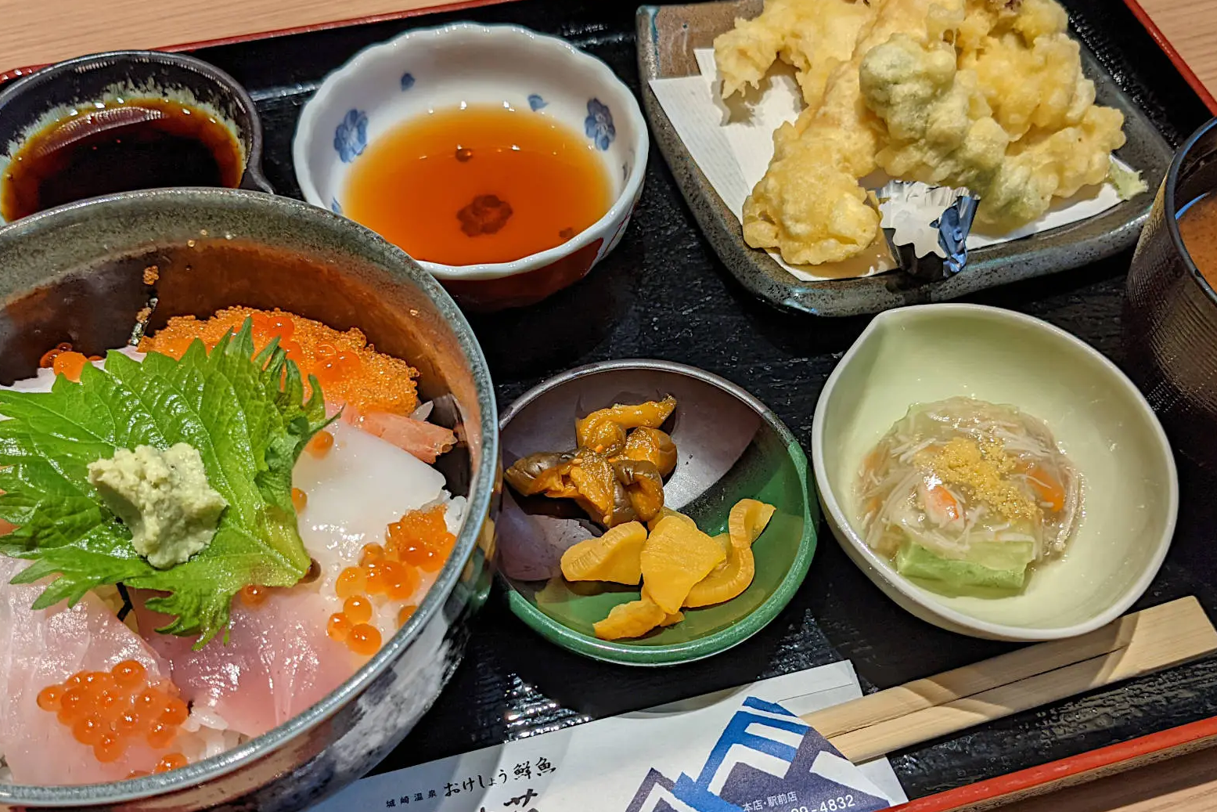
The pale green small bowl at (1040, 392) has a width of 9.2 cm.
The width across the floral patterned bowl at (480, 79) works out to 9.5 cm.
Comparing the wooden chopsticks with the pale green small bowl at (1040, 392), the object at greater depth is the pale green small bowl.
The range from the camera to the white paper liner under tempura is 35.8 cm.
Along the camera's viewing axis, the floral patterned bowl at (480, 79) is 36.1 cm out.
